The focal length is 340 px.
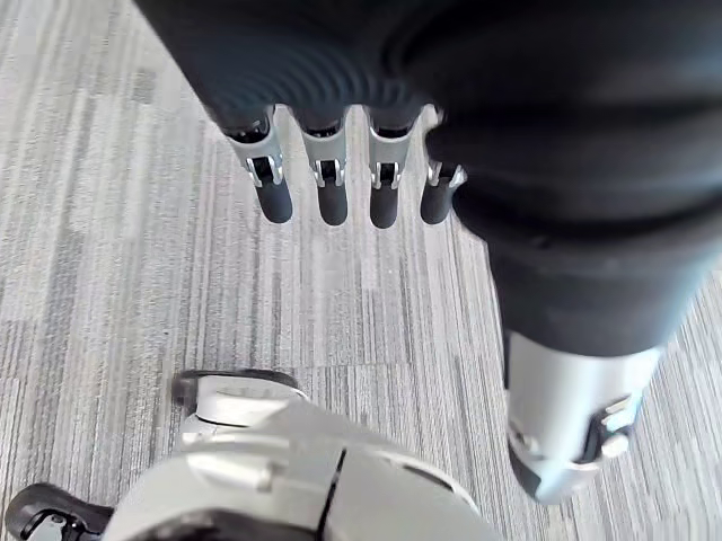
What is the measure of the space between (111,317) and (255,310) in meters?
0.21

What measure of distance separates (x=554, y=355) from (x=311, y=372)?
0.58m

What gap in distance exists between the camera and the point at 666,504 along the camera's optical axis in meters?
1.01

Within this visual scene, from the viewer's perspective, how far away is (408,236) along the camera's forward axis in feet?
2.67

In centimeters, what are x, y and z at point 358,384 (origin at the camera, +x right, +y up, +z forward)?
(-2.5, -20.2, 66.3)

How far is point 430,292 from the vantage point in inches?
31.50

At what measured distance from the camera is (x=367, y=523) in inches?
4.85

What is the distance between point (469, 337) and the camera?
0.82 m

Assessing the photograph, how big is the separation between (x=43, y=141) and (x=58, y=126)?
34 mm

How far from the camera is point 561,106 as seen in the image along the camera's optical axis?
0.05m

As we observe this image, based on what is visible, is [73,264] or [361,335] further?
[361,335]

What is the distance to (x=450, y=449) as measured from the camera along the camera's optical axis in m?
0.72

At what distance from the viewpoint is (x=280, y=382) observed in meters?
0.59

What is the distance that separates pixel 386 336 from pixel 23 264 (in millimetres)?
592

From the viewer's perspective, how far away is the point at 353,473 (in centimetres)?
14.7

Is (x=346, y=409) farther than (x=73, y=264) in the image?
Yes

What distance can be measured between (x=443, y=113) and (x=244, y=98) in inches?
1.49

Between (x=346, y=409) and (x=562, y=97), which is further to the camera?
(x=346, y=409)

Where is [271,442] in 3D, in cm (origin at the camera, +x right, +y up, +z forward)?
(-4.6, -7.5, 15.9)

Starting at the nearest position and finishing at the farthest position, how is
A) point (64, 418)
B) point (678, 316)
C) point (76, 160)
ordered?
point (678, 316)
point (64, 418)
point (76, 160)

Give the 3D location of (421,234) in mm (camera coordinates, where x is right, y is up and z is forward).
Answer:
(123, 112, 831)

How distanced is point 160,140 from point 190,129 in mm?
57

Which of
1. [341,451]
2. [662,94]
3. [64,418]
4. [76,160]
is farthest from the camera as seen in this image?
[76,160]
